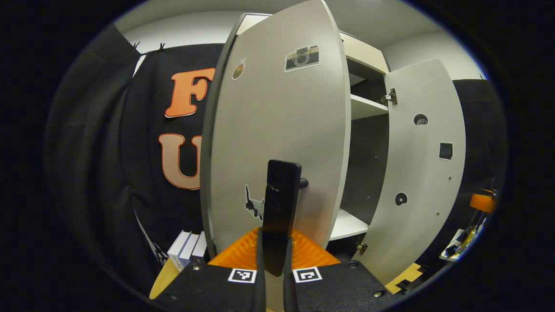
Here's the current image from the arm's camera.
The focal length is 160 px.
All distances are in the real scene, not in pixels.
Input: How long would a straight line from pixel x=311, y=106 to pixel x=154, y=145 be?
Output: Around 866 mm.
Input: What's the camera depth reading for pixel x=267, y=200?
Output: Around 123 mm.
Input: How far is pixel x=281, y=230 away from pixel x=295, y=173?
Output: Around 54 mm.
